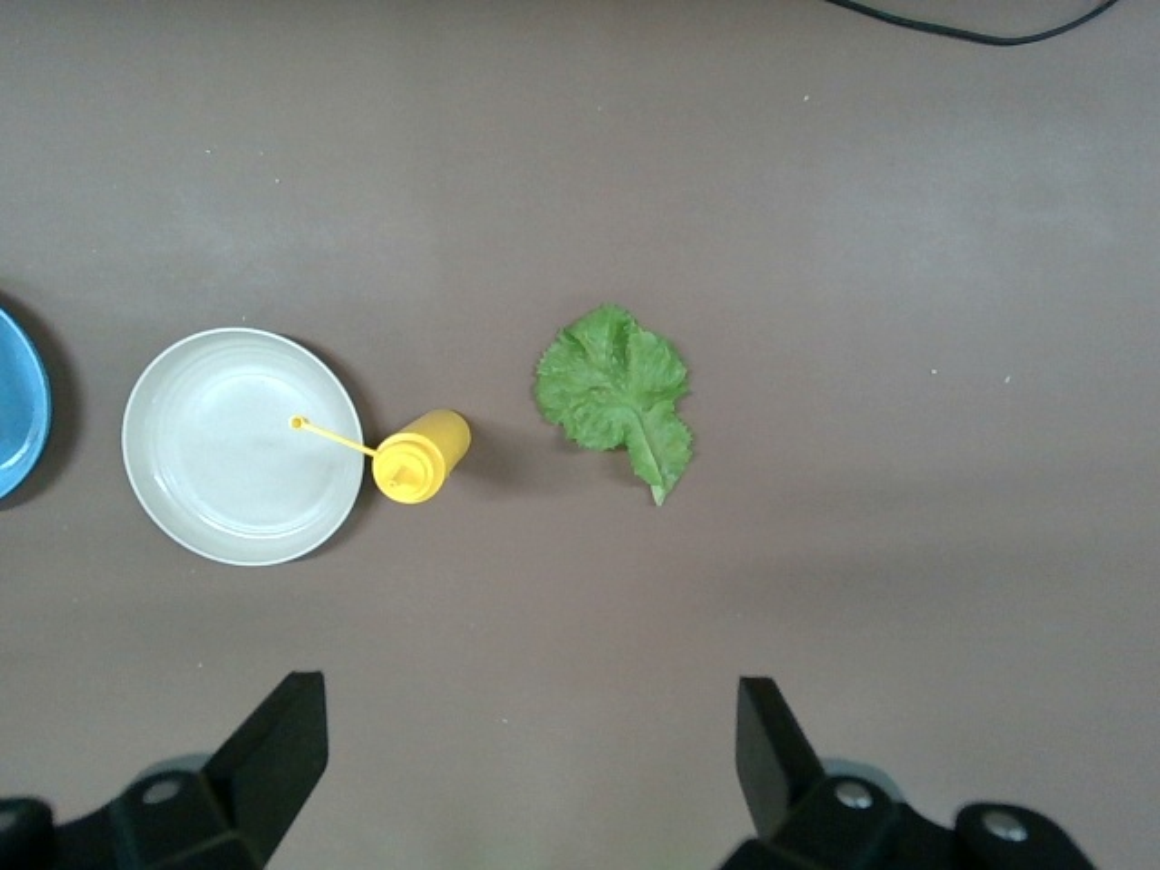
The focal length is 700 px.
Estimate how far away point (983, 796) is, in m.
0.65
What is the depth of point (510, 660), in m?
0.62
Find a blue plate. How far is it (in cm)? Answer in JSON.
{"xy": [26, 406], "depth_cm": 57.5}
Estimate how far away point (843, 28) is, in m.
0.55
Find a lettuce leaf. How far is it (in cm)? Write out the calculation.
Position in the image: (609, 376)
Edge pixels: (555, 341), (691, 443)
Span in the image = sqrt((691 - 555)^2 + (443 - 341)^2) = 170 px
True span ≈ 14.1 cm
Distance = focal length * true span / span in the image = 700 * 14.1 / 170 = 58.1 cm
